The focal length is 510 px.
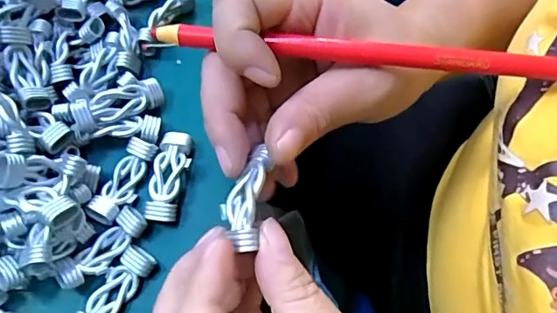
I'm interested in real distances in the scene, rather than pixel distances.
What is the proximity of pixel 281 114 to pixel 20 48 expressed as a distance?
15.0 centimetres

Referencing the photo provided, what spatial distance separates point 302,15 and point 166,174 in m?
0.102

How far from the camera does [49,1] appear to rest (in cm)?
26.4

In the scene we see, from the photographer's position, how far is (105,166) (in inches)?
10.17

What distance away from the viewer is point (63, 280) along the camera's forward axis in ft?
0.731

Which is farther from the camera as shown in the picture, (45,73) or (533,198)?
(45,73)

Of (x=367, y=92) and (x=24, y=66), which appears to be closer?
(x=367, y=92)

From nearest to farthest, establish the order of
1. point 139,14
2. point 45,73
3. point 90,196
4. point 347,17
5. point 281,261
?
1. point 281,261
2. point 347,17
3. point 90,196
4. point 45,73
5. point 139,14

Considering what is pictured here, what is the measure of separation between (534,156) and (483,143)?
8.2cm

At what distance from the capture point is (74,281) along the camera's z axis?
0.735ft

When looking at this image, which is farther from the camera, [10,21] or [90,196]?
[10,21]

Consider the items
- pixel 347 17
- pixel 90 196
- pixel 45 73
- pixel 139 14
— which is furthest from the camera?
pixel 139 14

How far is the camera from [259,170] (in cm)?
19.6

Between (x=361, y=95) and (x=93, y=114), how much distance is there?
0.133 meters

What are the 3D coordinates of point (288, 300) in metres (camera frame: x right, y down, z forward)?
(0.003, 0.050, 0.176)

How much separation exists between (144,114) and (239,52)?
0.315 ft

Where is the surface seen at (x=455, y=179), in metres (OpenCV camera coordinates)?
(0.107, 0.014, 0.304)

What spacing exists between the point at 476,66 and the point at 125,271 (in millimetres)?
173

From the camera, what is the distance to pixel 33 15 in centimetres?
26.9

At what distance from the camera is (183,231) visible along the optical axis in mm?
246

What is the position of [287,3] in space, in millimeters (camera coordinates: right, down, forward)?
(3, -59, 195)

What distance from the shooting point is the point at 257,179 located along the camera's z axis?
0.635 feet

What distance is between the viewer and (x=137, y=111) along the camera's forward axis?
0.851 feet
